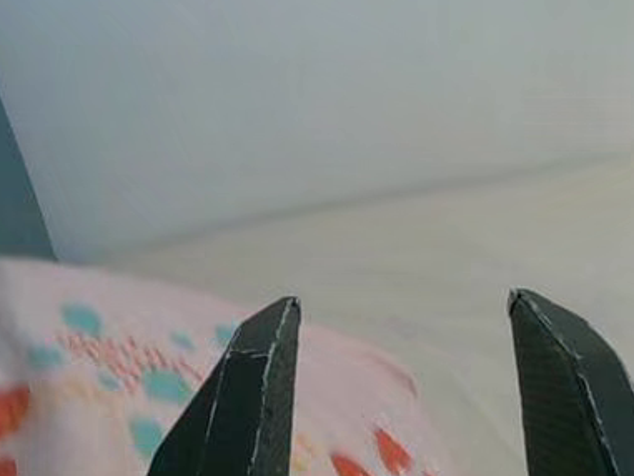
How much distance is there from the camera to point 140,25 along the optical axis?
82.6 cm

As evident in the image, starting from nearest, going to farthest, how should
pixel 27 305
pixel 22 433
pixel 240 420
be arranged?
pixel 240 420
pixel 22 433
pixel 27 305

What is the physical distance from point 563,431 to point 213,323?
0.381 metres

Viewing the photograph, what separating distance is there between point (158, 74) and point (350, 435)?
1.951 feet

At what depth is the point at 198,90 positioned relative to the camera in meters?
0.871

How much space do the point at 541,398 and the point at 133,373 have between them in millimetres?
296

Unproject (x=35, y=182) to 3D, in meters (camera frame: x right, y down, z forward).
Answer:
(-0.358, -0.071, 0.861)

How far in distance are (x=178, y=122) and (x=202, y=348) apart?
52.9 cm

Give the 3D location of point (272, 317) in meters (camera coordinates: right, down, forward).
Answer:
(-0.007, 0.012, 0.103)

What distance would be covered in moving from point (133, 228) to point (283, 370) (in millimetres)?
857

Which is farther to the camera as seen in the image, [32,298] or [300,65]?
[300,65]

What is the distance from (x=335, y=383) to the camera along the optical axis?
460 millimetres

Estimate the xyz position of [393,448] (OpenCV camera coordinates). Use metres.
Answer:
(0.046, 0.125, 0.404)

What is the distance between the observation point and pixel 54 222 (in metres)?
0.886

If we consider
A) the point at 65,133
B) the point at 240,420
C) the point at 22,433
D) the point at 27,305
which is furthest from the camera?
the point at 65,133

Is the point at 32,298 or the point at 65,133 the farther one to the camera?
the point at 65,133

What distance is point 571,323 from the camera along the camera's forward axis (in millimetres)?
94

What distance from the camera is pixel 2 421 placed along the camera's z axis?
305mm

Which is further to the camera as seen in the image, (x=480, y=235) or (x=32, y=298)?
(x=480, y=235)

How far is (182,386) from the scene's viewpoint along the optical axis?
0.359 metres

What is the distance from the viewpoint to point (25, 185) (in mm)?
811

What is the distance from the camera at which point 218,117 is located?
35.02 inches

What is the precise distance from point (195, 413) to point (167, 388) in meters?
0.285
